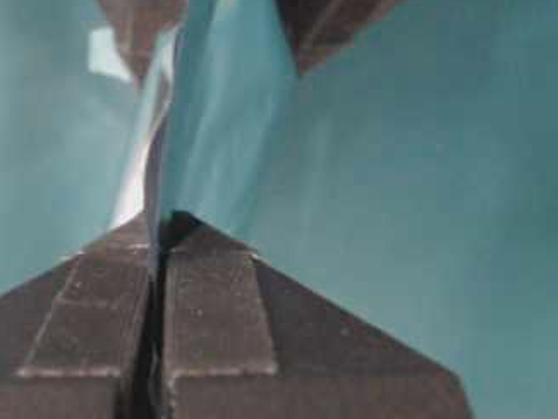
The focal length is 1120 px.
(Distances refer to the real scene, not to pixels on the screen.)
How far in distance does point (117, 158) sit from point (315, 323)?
195 millimetres

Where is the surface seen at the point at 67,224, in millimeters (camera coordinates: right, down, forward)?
(-57, 4, 296)

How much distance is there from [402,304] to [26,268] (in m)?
0.107

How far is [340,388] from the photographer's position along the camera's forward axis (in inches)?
3.48

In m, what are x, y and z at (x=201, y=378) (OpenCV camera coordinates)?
(-0.006, 0.014, 0.091)

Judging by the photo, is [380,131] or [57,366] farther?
[380,131]

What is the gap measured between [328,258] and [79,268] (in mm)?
193

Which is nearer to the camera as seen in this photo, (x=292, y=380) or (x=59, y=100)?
(x=292, y=380)

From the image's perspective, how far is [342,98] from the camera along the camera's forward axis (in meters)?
0.295

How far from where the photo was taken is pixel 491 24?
29.3 cm

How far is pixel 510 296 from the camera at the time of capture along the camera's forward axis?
327 millimetres

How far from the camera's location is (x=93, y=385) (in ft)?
0.306

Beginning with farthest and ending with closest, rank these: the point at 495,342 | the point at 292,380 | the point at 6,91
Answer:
the point at 495,342
the point at 6,91
the point at 292,380

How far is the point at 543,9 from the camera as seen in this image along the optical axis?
0.964 ft

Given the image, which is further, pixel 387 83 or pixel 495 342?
pixel 495 342

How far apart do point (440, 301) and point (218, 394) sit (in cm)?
24.1

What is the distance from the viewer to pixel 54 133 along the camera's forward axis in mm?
285

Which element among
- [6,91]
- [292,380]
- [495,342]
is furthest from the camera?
[495,342]

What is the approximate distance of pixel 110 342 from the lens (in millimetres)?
104

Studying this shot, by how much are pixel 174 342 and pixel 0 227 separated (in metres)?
0.203

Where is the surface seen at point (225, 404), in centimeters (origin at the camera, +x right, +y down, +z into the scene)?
(-0.4, 1.5, 8.7)

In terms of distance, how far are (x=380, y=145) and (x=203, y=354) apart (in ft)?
0.685

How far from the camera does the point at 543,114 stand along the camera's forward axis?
30.6 cm
